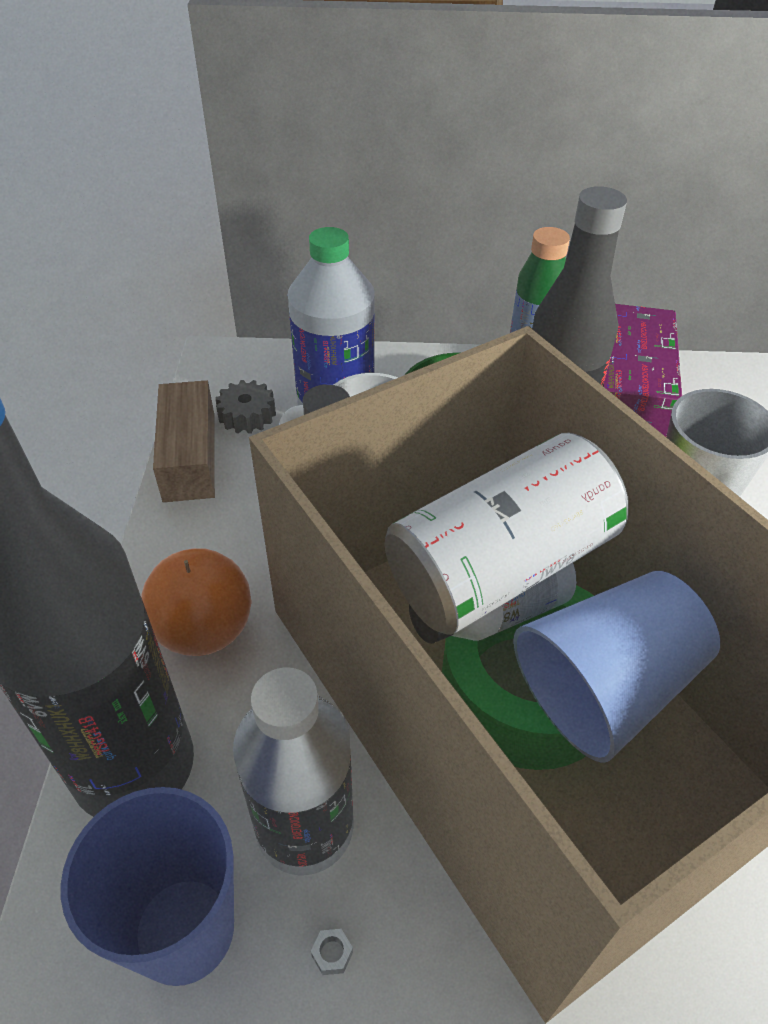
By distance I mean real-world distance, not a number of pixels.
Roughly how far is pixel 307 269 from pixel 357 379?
0.09 meters

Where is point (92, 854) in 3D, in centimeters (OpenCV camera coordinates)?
(-14.0, 16.4, 39.5)

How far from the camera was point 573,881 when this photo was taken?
1.031 ft

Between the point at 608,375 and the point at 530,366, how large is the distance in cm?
13.9

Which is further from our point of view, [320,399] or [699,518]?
[320,399]

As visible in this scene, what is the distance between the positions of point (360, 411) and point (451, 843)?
247 millimetres

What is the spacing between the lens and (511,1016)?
0.42 meters

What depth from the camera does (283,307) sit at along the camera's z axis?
1063 millimetres

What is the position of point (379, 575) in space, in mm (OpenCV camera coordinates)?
(-3, 47, 608)

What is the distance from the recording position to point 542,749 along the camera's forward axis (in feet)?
1.60

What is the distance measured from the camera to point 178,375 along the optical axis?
2.504 ft

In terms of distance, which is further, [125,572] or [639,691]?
[639,691]

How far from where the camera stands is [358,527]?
56.8 centimetres

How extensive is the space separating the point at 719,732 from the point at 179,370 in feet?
1.79

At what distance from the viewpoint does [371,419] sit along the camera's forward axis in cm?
50.1

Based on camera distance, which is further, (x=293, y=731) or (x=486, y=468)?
(x=486, y=468)

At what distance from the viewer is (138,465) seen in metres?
2.01

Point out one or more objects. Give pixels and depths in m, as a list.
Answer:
- cup (153,885): 0.450 m
- block (185,442): 0.648 m
